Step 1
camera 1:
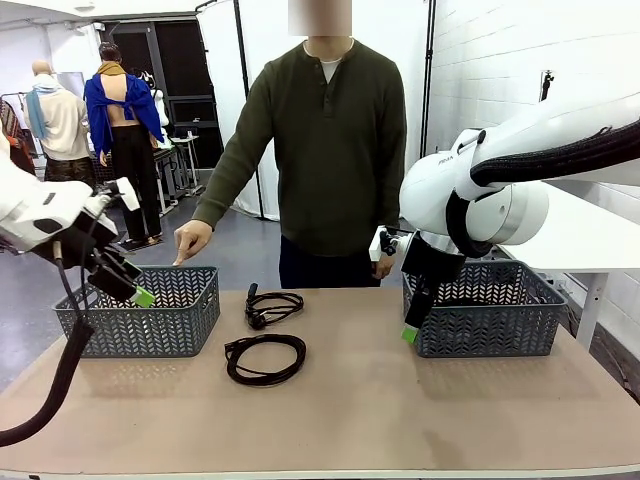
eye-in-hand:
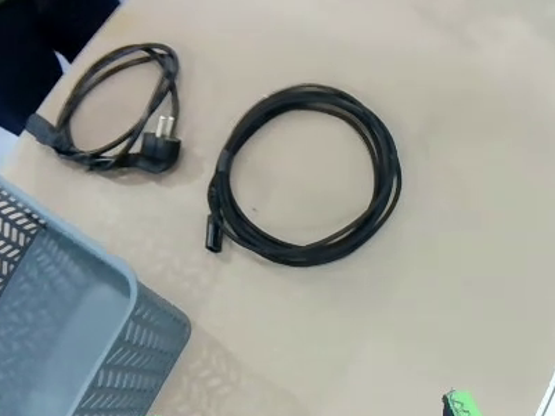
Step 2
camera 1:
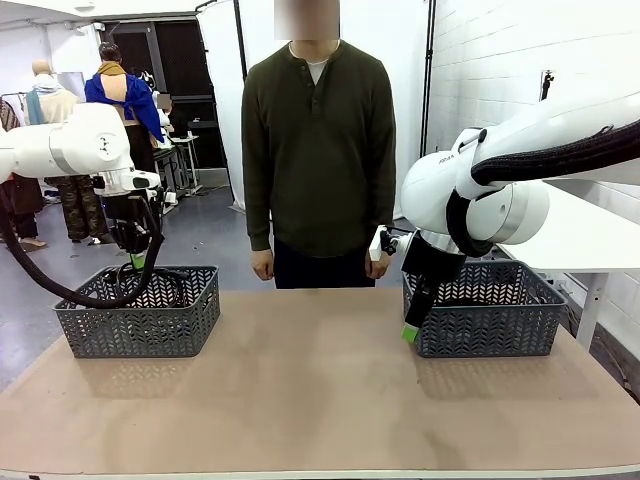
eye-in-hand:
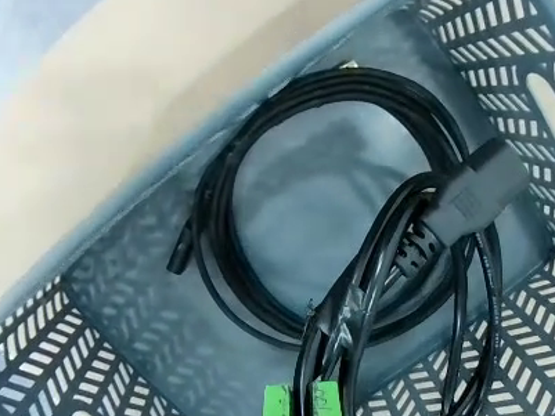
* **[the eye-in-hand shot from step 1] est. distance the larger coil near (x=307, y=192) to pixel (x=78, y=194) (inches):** 9
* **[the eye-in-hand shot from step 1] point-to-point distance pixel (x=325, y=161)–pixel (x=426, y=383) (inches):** 8
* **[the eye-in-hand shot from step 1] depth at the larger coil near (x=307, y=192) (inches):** 17
